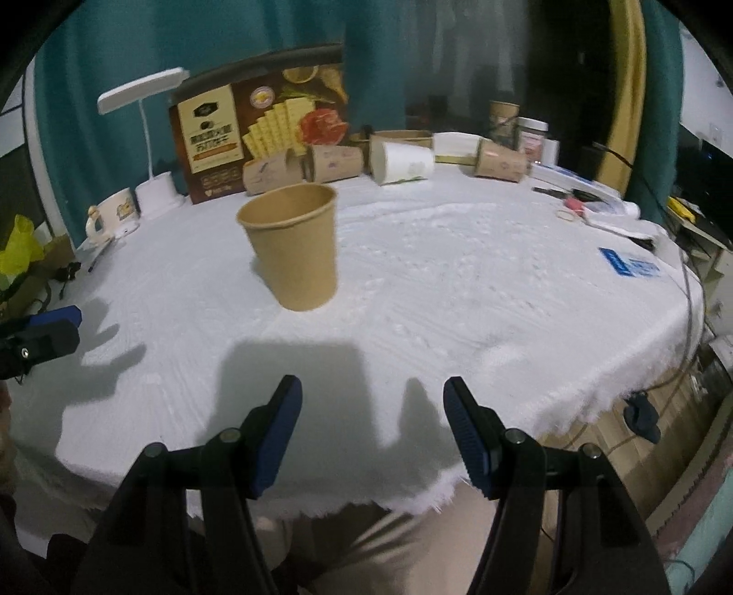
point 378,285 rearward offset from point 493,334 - 4.7 cm.
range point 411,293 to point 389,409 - 10.0 cm.
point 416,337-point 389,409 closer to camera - Point 389,409.
